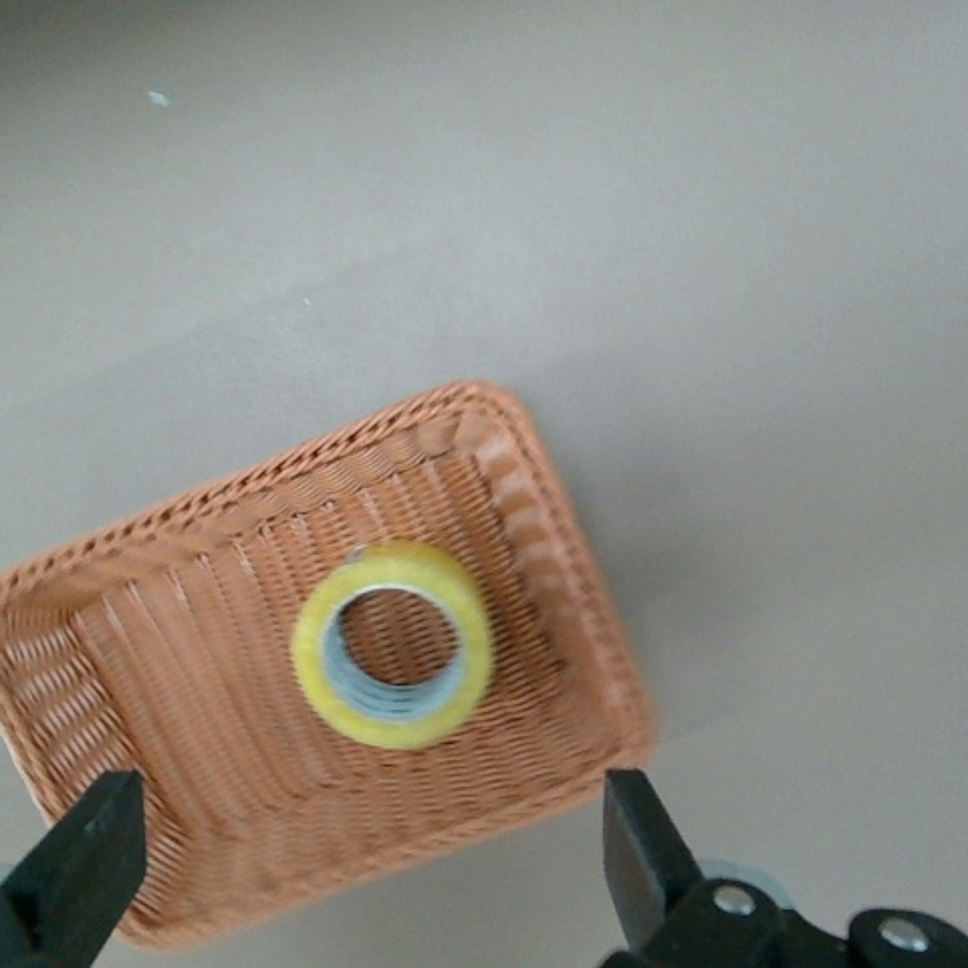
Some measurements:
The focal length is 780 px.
> From the tips of the fingers, how far forward along the approach axis is the brown basket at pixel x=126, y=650 in millimetres? Return JSON.
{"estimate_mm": 319}
> need to line the fingers up with the brown basket, which way, left or right? Return JSON.
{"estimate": "left"}
